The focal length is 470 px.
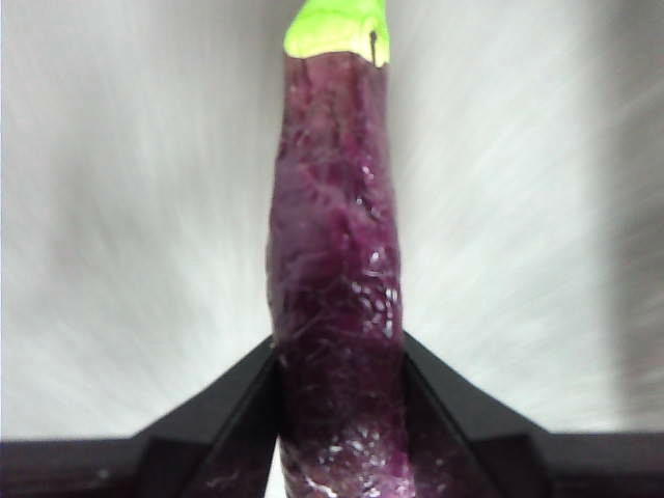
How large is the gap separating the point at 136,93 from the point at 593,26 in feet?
0.771

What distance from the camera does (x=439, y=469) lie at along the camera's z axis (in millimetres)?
91

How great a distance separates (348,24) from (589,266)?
0.699 ft

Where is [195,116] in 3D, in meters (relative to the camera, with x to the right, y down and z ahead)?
(-0.063, -0.058, 0.206)

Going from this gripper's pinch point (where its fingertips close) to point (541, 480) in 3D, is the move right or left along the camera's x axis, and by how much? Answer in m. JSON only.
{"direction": "right", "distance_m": 0.023}

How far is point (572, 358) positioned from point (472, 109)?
144 mm

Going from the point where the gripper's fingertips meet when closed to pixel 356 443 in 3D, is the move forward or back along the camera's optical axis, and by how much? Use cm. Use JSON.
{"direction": "back", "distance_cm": 3.2}

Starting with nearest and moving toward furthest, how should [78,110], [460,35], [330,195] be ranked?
1. [330,195]
2. [78,110]
3. [460,35]

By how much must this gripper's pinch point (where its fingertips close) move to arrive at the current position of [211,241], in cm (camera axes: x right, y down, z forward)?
(-5.7, -3.1, 7.6)

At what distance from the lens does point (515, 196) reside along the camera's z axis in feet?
0.810

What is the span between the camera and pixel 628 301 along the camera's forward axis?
0.874ft

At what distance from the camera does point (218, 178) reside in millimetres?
209

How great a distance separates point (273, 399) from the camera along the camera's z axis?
0.110 meters

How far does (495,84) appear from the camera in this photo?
242mm

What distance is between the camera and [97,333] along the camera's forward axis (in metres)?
0.197

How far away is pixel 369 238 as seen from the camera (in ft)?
0.326

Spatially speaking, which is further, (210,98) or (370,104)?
(210,98)

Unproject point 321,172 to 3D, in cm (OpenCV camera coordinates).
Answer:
(-0.4, -1.7, 10.1)

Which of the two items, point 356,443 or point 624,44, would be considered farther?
point 624,44

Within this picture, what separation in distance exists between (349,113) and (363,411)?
0.065 m

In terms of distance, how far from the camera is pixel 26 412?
19.1 centimetres

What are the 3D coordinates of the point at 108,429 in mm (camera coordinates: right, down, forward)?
(-97, 75, 199)

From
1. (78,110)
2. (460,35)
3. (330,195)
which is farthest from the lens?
(460,35)

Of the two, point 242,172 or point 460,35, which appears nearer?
point 242,172

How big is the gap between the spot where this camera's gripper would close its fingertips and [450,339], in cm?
12.2

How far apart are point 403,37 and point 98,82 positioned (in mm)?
139

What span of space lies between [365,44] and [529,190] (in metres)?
0.172
